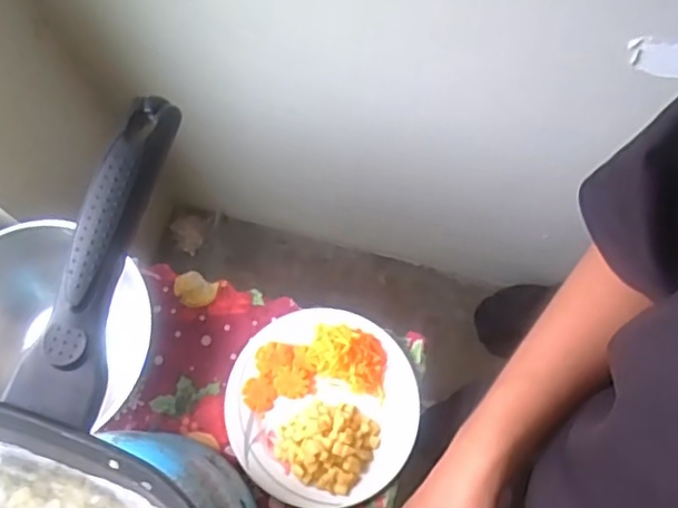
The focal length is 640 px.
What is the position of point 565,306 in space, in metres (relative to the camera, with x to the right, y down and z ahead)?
(0.143, 0.033, 0.413)

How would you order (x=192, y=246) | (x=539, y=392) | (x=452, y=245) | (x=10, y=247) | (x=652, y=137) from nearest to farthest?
(x=652, y=137) → (x=539, y=392) → (x=10, y=247) → (x=452, y=245) → (x=192, y=246)

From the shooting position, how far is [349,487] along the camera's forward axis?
68.5cm

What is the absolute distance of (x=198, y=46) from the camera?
0.835 m

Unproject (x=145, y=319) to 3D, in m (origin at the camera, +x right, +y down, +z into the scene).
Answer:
(-0.214, 0.072, 0.703)

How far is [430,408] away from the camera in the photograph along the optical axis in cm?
135.0

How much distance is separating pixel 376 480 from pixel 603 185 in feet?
1.410

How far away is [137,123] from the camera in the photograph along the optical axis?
35.7 cm

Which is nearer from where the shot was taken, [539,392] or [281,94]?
[539,392]

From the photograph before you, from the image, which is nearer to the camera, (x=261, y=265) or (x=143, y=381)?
(x=143, y=381)

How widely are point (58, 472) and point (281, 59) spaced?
0.598 m

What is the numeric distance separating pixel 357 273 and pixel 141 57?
752 mm

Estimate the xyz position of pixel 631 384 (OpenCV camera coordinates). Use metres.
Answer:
(0.132, 0.059, 0.297)

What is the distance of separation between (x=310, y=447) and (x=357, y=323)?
14.4 centimetres

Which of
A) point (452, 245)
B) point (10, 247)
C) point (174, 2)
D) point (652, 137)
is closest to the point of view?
point (652, 137)

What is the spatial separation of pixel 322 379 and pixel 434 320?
74.4 centimetres

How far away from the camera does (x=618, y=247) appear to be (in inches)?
15.42

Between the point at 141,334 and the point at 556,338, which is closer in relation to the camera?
the point at 556,338

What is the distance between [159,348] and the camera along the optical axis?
29.28 inches

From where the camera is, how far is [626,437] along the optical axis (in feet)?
0.950

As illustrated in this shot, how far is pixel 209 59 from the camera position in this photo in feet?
2.814

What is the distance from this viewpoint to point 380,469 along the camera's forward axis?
693 mm

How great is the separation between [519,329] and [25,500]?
1.104 metres
